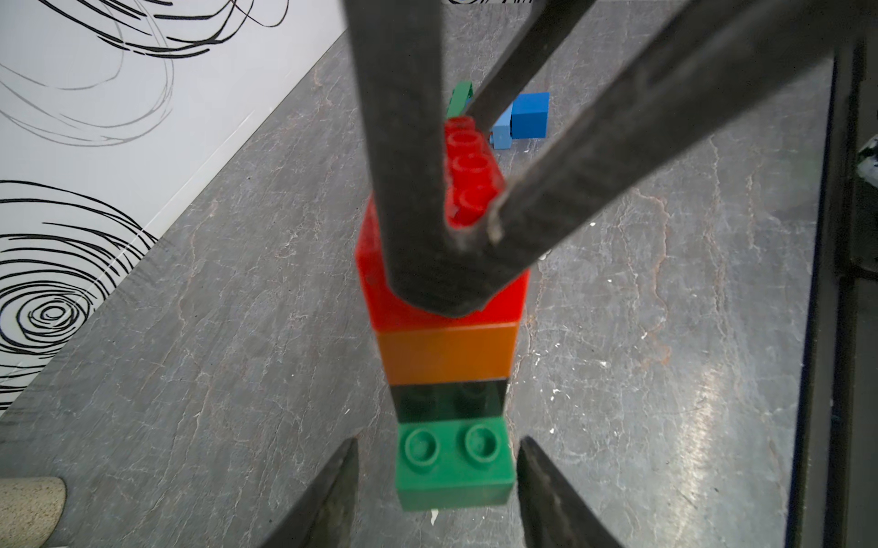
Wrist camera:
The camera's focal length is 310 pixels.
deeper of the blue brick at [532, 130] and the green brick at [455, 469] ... The blue brick.
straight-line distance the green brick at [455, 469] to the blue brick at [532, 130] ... 14in.
